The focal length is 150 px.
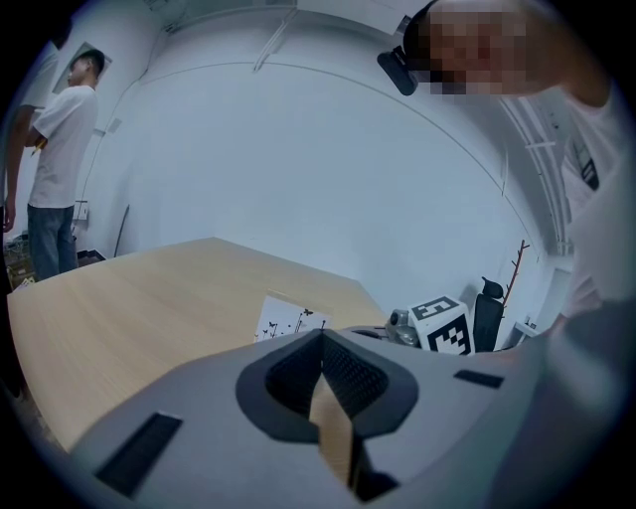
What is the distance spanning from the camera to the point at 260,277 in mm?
546

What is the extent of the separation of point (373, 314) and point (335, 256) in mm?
442

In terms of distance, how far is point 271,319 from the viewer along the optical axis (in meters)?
0.188

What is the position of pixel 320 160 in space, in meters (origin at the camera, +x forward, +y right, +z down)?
(0.792, 0.012, -0.549)

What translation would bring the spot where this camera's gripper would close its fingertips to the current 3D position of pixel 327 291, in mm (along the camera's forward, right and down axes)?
(527, 31, 109)

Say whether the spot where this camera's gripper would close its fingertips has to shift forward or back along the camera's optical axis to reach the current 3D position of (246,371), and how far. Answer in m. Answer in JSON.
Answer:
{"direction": "back", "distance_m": 0.056}

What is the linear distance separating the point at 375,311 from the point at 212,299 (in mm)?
582

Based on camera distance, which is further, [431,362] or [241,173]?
[241,173]

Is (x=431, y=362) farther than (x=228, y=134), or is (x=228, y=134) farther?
(x=228, y=134)

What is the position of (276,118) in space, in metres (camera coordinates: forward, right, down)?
(0.716, -0.255, -0.832)

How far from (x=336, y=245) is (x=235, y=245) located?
0.609 metres

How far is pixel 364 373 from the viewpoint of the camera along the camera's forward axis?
6.1 cm

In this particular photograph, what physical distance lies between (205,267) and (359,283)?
0.799 metres

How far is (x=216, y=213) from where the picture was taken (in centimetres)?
81.6

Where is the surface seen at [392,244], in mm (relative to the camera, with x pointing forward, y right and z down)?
(923, 481, -68)

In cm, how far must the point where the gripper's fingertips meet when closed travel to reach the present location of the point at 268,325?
11.7

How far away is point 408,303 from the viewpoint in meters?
1.032

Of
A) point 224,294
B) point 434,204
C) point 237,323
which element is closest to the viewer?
point 237,323

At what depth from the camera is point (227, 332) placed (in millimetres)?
248

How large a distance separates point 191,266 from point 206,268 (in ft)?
0.170

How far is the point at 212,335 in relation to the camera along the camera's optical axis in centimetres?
22.5

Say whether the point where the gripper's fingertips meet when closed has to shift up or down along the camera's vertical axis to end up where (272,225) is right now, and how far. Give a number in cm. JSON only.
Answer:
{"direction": "up", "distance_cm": 22.7}

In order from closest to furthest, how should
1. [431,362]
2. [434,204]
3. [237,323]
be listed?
1. [431,362]
2. [237,323]
3. [434,204]

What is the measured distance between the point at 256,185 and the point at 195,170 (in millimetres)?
469

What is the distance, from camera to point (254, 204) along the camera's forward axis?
0.824 metres

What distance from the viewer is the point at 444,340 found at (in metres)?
0.122

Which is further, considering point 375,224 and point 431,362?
point 375,224
